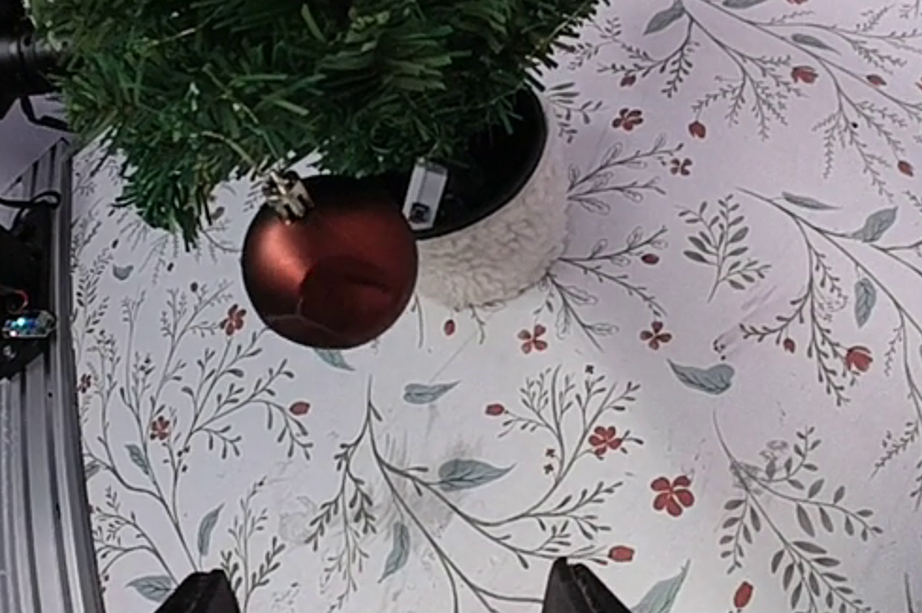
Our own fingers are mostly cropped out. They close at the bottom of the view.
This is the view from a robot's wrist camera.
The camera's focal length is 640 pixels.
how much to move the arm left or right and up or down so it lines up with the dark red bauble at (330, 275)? Left 0.013 meters, then up 0.018 meters.
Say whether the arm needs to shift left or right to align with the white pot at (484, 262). Right.
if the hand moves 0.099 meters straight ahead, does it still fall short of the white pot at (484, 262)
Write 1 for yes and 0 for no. 1
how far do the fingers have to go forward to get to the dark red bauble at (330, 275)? About 0.084 meters.
